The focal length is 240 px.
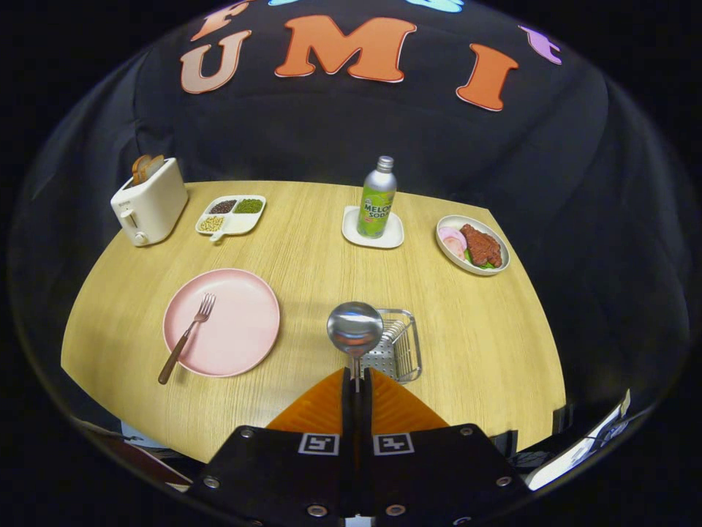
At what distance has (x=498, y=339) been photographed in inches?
14.13

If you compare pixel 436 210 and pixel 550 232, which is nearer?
pixel 436 210

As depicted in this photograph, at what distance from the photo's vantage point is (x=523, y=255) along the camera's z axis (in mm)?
832

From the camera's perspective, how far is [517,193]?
692 millimetres

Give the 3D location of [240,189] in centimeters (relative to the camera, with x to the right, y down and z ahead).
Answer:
(-31.9, -24.8, 61.0)

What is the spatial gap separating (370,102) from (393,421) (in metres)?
0.736

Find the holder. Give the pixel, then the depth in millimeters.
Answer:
(400, 345), 319 millimeters

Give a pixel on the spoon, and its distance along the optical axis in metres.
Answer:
(355, 331), 0.146 metres

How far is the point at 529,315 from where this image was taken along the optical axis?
403 millimetres

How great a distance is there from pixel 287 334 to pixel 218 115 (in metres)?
0.785

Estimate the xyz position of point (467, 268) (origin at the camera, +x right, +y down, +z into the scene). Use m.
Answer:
(0.242, 0.011, 0.458)

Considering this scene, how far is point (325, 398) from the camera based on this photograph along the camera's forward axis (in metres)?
0.100

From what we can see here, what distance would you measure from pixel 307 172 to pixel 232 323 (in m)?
0.600

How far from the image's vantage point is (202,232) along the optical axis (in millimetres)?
454

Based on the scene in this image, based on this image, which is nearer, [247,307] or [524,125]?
[247,307]

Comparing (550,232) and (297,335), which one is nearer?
(297,335)

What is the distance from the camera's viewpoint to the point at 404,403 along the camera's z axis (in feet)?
0.303

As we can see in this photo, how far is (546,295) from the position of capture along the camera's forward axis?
714 mm

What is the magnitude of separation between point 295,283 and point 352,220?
0.731 feet
